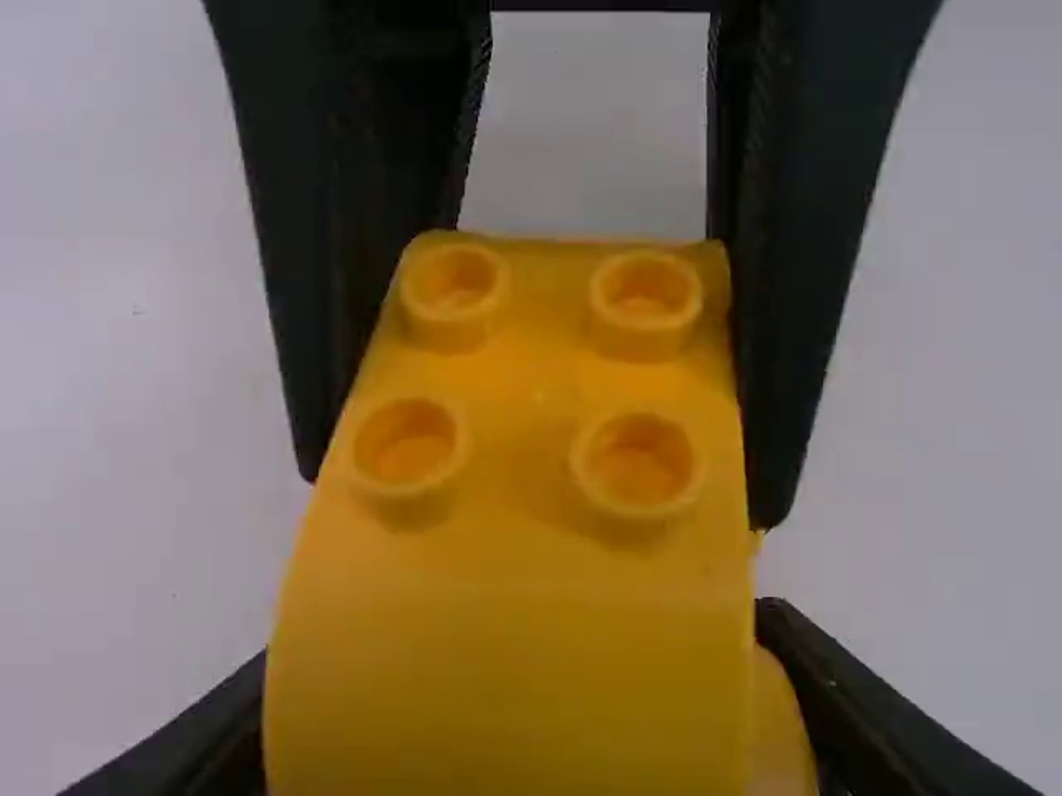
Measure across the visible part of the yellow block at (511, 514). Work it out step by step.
Physical span: about 3.4 cm
Opposite edges: (309, 513), (745, 517)
Apparent span = sqrt((745 - 309)^2 + (517 - 513)^2) = 436 px
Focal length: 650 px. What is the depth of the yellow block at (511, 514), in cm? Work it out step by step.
Depth = focal length * physical span / apparent span = 650 * 3.4 / 436 = 5.1 cm
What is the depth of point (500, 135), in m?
0.165
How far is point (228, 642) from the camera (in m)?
0.104
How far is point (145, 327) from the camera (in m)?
0.137
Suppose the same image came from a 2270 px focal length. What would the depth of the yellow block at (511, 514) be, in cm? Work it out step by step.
Depth = focal length * physical span / apparent span = 2270 * 3.4 / 436 = 17.7 cm
